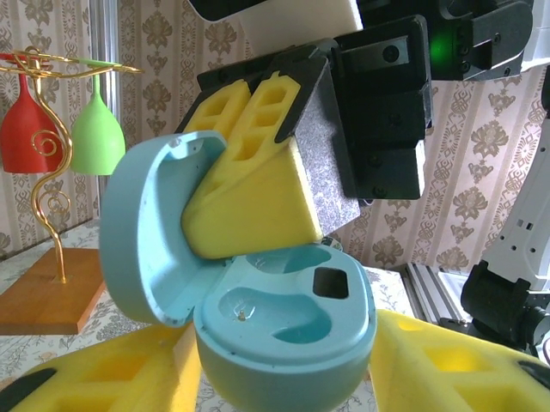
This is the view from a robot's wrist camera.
| d(pixel <335, 75>, the teal-blue charging case near <288, 330>) (centimetres) | 9 |
| pixel <100, 387> depth estimate (centimetres) | 6 |
| viewer distance to the teal-blue charging case near <288, 330> (centimetres) | 7 |
| closest to lens, pixel <88, 129> or pixel <168, 382> | pixel <168, 382> |
| pixel <168, 382> / pixel <528, 191> distance (centimetres) | 44 |
